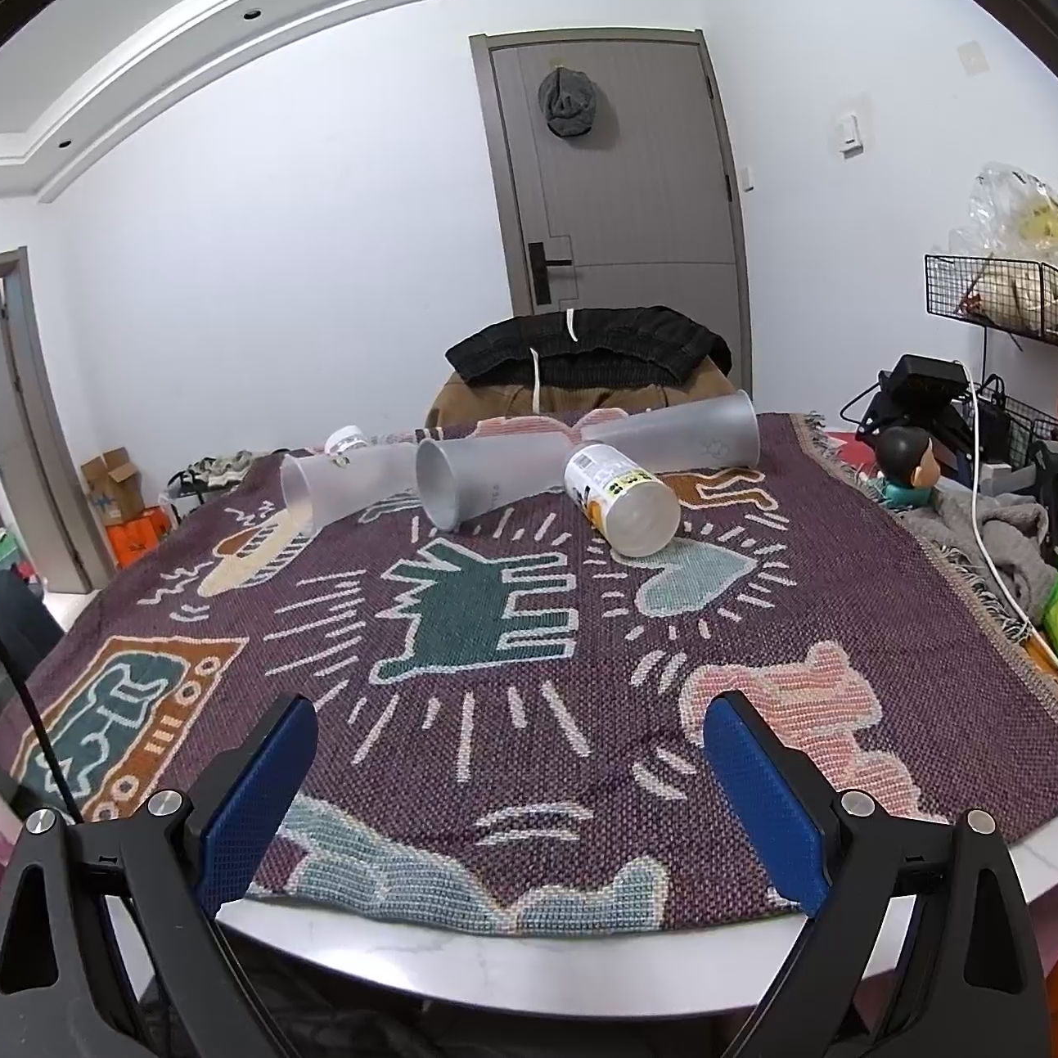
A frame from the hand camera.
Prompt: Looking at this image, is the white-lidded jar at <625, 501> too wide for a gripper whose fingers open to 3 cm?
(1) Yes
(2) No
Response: (1)

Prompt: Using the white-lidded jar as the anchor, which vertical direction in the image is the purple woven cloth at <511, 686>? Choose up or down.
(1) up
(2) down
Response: (2)

